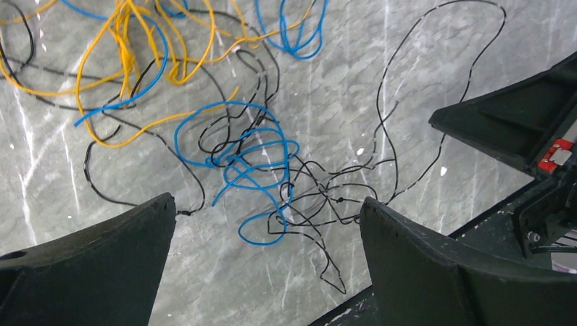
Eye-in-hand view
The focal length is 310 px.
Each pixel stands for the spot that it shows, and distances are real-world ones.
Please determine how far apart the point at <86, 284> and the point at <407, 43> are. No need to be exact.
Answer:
310 millimeters
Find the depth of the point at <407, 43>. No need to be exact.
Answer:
297 millimeters
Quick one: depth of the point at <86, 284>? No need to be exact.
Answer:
79 millimeters
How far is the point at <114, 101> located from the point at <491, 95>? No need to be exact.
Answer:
274 millimeters
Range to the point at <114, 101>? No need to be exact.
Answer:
215 millimeters
